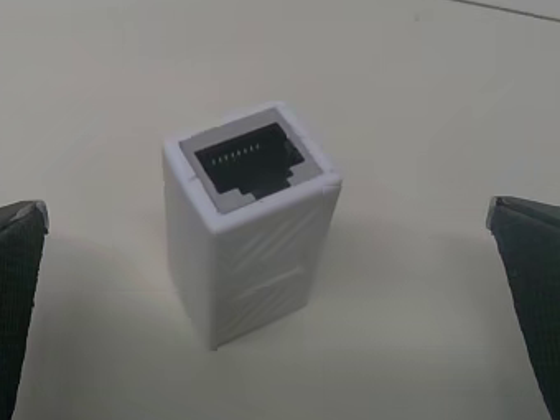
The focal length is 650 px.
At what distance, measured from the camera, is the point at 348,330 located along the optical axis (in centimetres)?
11.2

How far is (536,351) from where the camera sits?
91mm

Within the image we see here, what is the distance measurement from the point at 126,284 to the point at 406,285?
0.048 metres

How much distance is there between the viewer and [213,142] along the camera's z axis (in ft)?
0.312

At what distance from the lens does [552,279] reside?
0.087 metres

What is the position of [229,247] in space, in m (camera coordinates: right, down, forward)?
(-0.007, 0.005, 0.089)

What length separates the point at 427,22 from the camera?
0.164m

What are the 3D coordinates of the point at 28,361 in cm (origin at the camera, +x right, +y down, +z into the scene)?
(-4.0, 2.4, 10.1)

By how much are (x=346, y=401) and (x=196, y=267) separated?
0.106 feet

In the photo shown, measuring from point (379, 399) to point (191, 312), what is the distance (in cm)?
3.3

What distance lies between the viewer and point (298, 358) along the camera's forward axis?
109 millimetres

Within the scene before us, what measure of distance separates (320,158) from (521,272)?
0.106ft

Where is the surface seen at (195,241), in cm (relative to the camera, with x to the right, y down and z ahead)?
(-1.2, 0.4, 9.4)

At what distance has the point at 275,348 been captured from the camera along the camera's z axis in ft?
0.359

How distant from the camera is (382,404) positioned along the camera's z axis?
10.5 centimetres

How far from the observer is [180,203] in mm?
94

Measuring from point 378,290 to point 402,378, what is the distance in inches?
0.61
